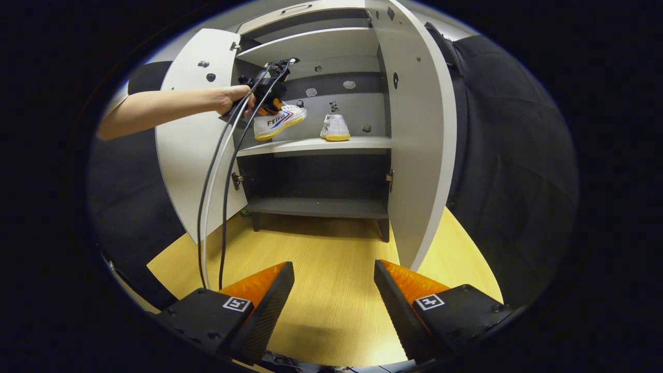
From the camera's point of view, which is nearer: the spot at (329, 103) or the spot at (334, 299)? The spot at (334, 299).
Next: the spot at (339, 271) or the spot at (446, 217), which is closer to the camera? The spot at (339, 271), by the look of it.
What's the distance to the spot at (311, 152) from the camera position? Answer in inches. About 27.6 inches.
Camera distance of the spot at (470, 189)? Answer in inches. The depth is 27.5 inches.
